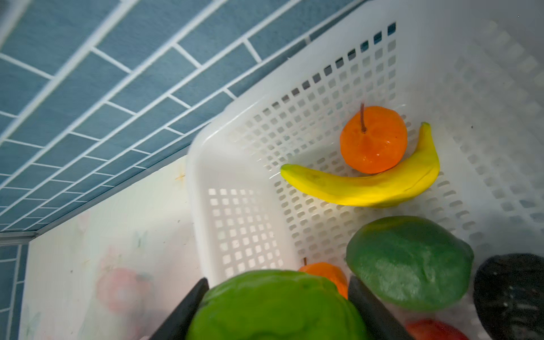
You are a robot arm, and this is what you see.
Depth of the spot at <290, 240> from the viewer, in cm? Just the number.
23.7
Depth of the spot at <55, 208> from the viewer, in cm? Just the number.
49.7
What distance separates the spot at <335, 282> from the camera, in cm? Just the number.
17.0
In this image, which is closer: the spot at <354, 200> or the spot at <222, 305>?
spot at <222, 305>
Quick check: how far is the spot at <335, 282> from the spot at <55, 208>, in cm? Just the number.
70.7
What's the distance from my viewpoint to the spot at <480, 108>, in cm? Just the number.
14.7
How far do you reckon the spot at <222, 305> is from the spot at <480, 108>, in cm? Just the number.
21.3
